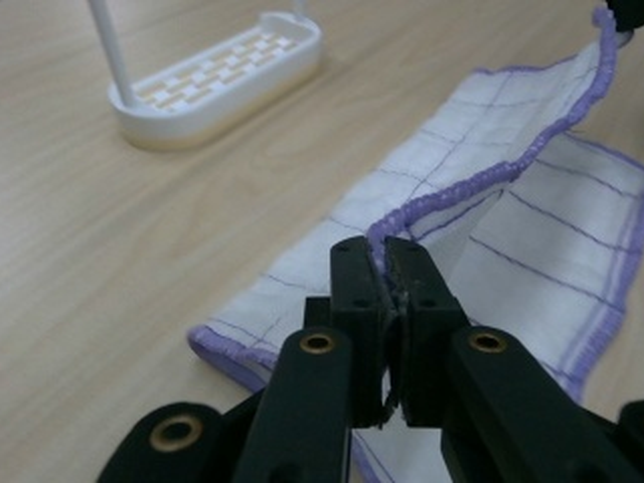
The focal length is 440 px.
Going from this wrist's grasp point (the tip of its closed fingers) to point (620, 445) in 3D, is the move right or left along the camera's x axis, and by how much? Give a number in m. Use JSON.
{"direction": "right", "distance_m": 0.023}

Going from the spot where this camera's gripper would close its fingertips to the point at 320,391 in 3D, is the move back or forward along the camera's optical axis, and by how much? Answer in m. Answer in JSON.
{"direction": "back", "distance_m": 0.052}

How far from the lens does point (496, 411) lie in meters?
0.054

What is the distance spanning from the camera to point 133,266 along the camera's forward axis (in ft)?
0.684

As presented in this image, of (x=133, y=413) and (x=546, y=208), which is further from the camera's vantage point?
(x=546, y=208)

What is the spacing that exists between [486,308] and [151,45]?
0.324m

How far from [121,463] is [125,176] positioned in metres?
0.227

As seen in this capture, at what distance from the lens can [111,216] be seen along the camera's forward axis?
230mm

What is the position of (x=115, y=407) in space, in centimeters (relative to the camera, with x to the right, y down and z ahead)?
(-7.7, 6.2, 16.5)

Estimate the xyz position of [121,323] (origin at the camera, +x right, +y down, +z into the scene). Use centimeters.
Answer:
(-8.5, 3.5, 18.8)

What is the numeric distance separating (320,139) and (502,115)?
130 mm

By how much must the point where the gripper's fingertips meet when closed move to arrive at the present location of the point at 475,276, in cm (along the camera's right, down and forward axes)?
(6.0, 1.1, 9.6)

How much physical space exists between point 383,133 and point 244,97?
0.303 feet

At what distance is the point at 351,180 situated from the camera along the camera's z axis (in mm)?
253

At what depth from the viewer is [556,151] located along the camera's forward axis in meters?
0.277

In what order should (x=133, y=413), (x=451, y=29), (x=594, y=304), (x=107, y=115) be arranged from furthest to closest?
(x=451, y=29)
(x=107, y=115)
(x=594, y=304)
(x=133, y=413)

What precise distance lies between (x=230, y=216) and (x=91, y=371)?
0.316 feet

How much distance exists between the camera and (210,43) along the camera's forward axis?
1.178ft

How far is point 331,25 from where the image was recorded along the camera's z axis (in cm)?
39.2

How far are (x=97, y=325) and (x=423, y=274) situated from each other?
6.13 inches

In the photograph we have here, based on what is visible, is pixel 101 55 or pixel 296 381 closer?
pixel 296 381

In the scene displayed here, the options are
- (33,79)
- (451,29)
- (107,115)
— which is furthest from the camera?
(451,29)

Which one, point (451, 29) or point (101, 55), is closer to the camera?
point (101, 55)

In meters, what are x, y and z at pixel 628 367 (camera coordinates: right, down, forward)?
(0.131, 0.054, 0.180)

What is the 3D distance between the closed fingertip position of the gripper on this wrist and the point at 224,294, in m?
0.107

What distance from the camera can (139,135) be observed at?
0.258m

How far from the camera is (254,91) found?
0.286 m
